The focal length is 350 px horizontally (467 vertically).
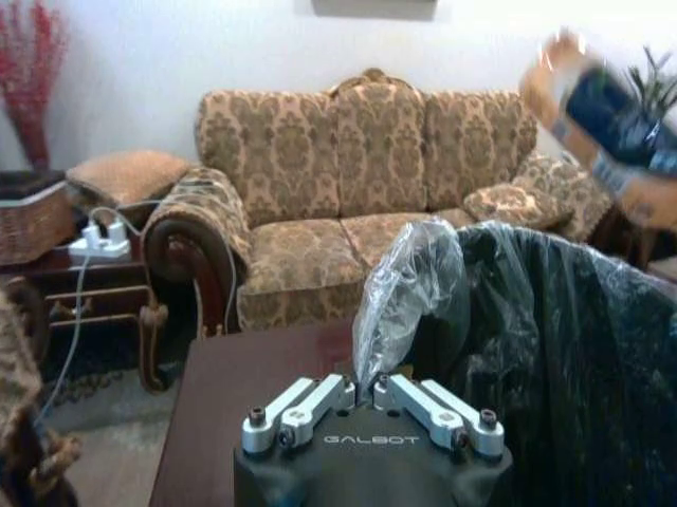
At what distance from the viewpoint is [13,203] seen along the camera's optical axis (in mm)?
1231

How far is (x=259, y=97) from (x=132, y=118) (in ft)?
2.49

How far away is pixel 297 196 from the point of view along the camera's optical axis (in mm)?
1882

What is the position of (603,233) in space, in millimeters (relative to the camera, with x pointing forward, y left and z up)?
(1667, -1275, 72)

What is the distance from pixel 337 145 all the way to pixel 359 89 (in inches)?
10.70

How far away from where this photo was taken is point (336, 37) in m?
2.06

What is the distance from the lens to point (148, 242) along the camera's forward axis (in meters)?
1.27

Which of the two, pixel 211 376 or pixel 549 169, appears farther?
pixel 549 169

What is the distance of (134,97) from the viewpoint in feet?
6.27

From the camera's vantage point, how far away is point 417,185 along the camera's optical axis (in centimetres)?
202.8

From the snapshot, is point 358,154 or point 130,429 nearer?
point 130,429

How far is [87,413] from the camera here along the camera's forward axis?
144.0 centimetres

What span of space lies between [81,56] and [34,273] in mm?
1017

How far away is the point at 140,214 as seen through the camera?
150.3 centimetres

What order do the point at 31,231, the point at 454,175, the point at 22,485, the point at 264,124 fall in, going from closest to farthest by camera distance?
1. the point at 22,485
2. the point at 31,231
3. the point at 264,124
4. the point at 454,175

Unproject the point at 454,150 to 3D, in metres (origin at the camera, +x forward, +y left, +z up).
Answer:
(2.031, -0.659, 0.459)

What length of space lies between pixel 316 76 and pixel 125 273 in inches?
52.64

